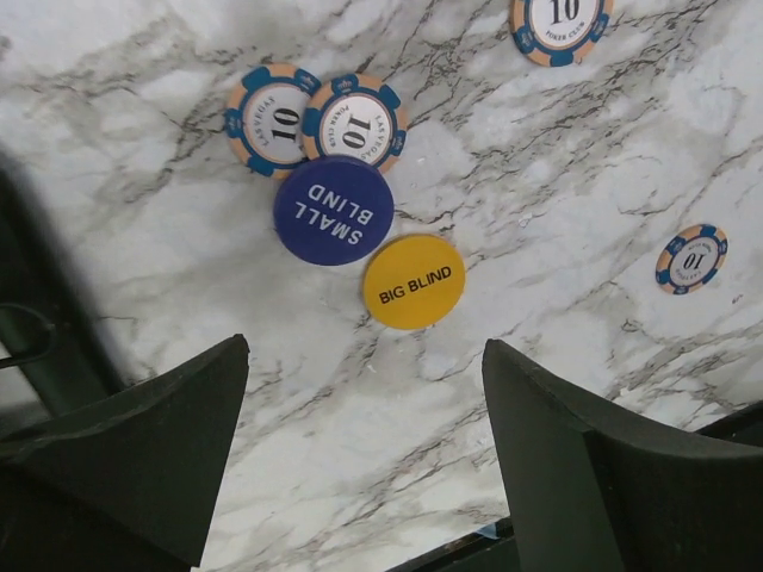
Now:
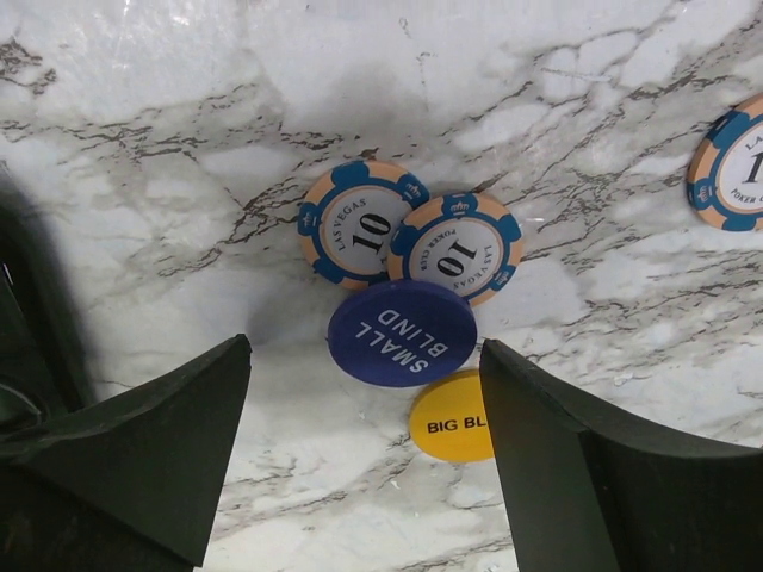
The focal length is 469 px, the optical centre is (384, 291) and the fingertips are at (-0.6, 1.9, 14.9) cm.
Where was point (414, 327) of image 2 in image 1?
[339, 198]
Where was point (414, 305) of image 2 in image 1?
[334, 177]
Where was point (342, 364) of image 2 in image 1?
[293, 249]
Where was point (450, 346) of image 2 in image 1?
[374, 211]
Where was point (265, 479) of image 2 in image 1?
[259, 389]
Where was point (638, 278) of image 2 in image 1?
[505, 124]
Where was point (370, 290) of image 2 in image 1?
[295, 171]
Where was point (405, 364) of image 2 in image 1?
[344, 237]
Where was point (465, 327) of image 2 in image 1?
[380, 190]
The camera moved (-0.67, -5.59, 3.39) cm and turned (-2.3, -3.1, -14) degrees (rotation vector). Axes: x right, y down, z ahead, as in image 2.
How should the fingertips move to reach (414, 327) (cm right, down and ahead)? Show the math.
In image 1: (339, 198)
Lens distortion: small
Without the rotation = (339, 198) rotated by (2.3, 3.1, 14) degrees = (390, 174)
Parallax in y = 174 - 327 = -153 px
Pixels from centre = 174 - 291 = -117 px
Depth = (focal length · move down - pixels from centre · move ahead) / parallax = (469 · (-5.59) - (-117) · 3.39) / (-153) = (-2621.71 - (-396.63)) / (-153) = -2225.08 / (-153) = 14.5 cm
Right of the camera = (x - centre x) · depth / focal length = (414 - 384) · 14.5 / 469 = 0.9 cm
Down from the camera = (y - centre y) · depth / focal length = (327 - 291) · 14.5 / 469 = 1.1 cm
Offset = (right, down, depth) - fingertips = (0.9, 1.1, 14.5) - (-0.6, 1.9, 14.9) = (1.5, -0.8, -0.4) cm
Would closing now pinch that exact spot? yes
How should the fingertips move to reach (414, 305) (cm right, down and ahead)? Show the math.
In image 1: (334, 177)
Lens distortion: small
Without the rotation = (334, 177) rotated by (2.3, 3.1, 14) degrees = (390, 152)
Parallax in y = 152 - 305 = -153 px
Pixels from centre = 152 - 291 = -139 px
Depth = (focal length · move down - pixels from centre · move ahead) / parallax = (469 · (-5.59) - (-139) · 3.39) / (-153) = (-2621.71 - (-471.21)) / (-153) = -2150.5 / (-153) = 14.1 cm
Right of the camera = (x - centre x) · depth / focal length = (414 - 384) · 14.1 / 469 = 0.9 cm
Down from the camera = (y - centre y) · depth / focal length = (305 - 291) · 14.1 / 469 = 0.4 cm
Offset = (right, down, depth) - fingertips = (0.9, 0.4, 14.1) - (-0.6, 1.9, 14.9) = (1.5, -1.5, -0.8) cm
Would closing now pinch that exact spot? maybe
